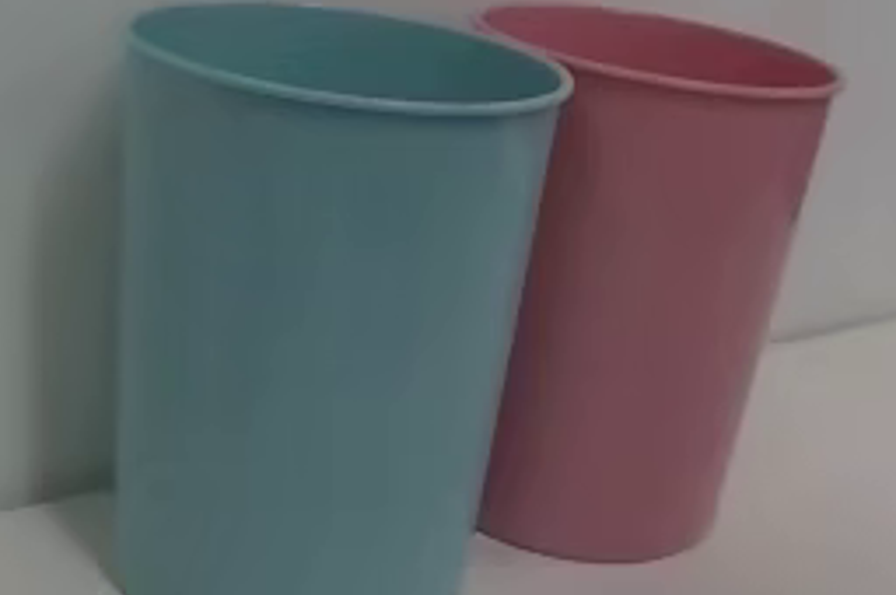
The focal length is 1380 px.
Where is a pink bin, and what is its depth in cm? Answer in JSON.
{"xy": [645, 281], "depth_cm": 56.6}
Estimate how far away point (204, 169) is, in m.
0.45
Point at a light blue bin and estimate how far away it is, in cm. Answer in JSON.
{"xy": [320, 320], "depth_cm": 46.3}
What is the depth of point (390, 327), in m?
0.47
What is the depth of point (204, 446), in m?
0.49
